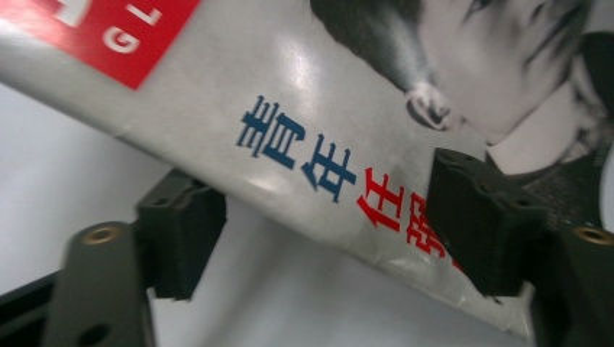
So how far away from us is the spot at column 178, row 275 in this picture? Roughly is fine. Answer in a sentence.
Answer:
The range from the camera to the spot at column 178, row 275 is 6 centimeters.
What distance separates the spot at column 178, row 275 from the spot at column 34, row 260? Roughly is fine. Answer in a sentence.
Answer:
The Euclidean distance from the spot at column 178, row 275 to the spot at column 34, row 260 measures 10 centimeters.
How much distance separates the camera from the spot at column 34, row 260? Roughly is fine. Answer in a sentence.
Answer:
Looking through the camera, the spot at column 34, row 260 is about 12 centimeters away.
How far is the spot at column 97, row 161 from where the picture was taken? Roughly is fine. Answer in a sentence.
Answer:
The camera's distance to the spot at column 97, row 161 comes out to 14 centimeters.
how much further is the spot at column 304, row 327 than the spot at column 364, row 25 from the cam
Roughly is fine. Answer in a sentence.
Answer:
From the camera, the spot at column 304, row 327 is more distant than the spot at column 364, row 25 by 2 centimeters.
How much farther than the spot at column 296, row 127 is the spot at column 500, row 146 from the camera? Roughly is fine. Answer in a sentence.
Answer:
The depth of the spot at column 500, row 146 exceeds that of the spot at column 296, row 127 by 4 centimeters.
